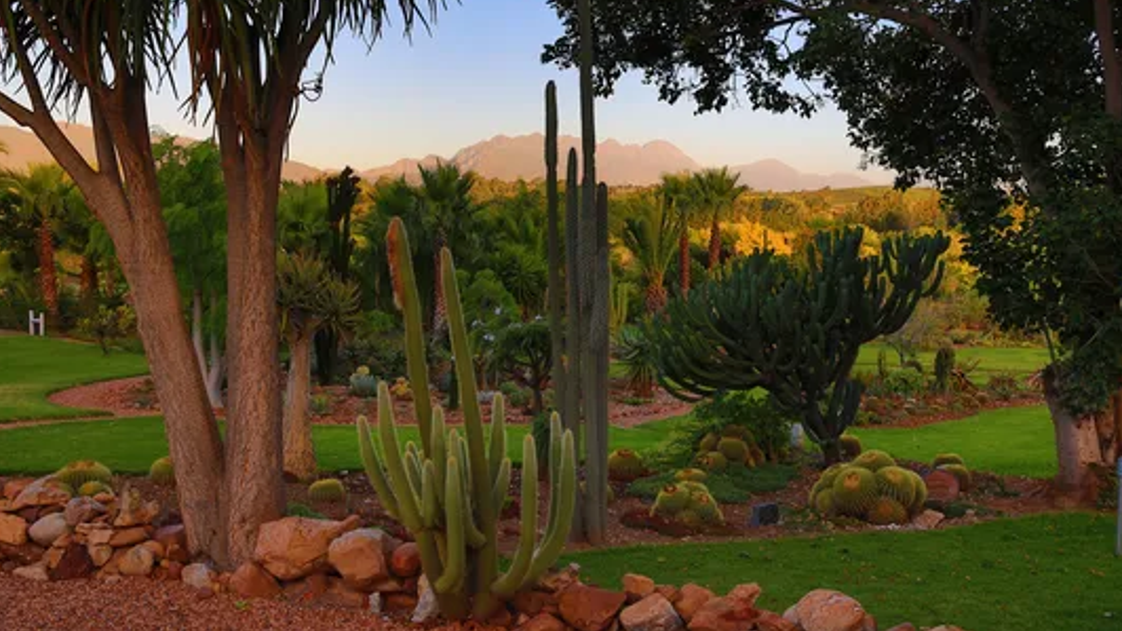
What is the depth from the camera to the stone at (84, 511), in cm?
755.3
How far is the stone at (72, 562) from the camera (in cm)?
715.2
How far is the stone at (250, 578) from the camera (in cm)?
672.3
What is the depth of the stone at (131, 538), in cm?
732.8
